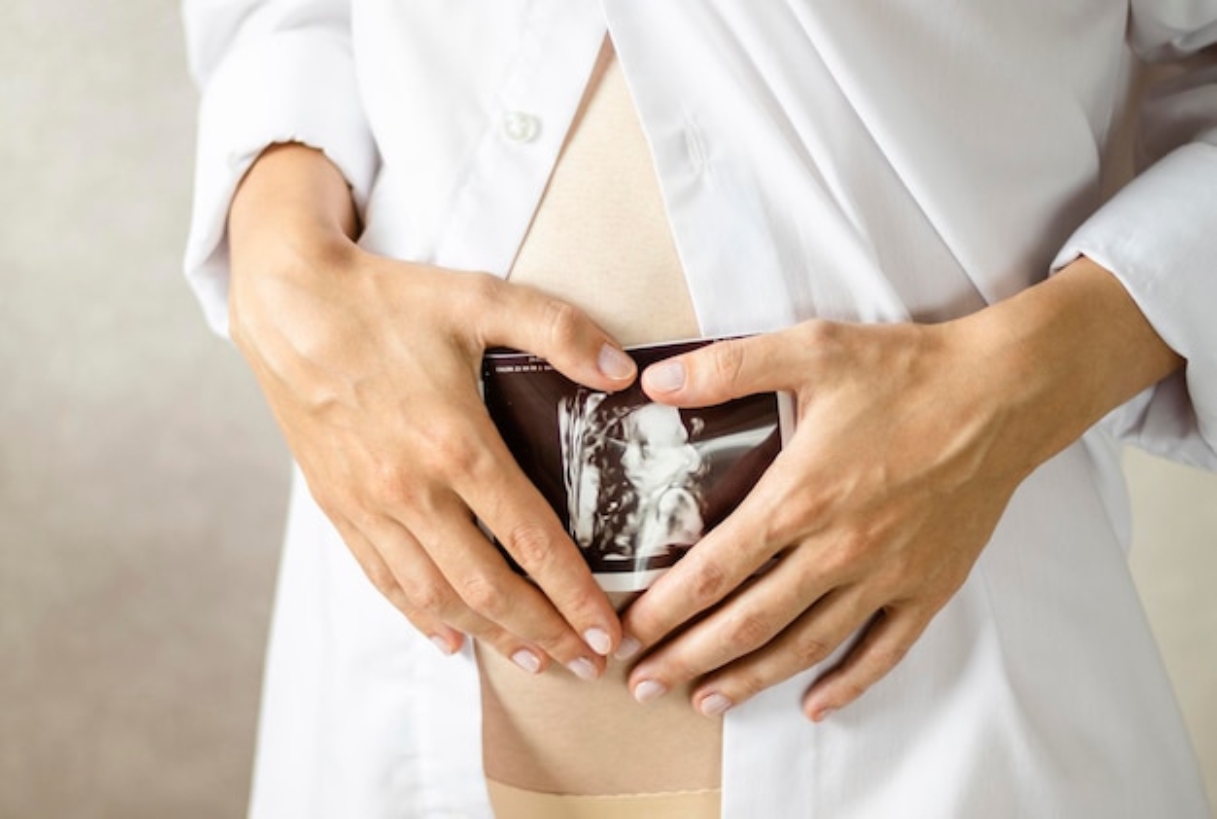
- Any idea how wide the ultrasound photo at pixel (630, 462) is?
- About 8.8 centimetres
- Estimate depth: the ultrasound photo at pixel (630, 462).
- About 59.6 centimetres
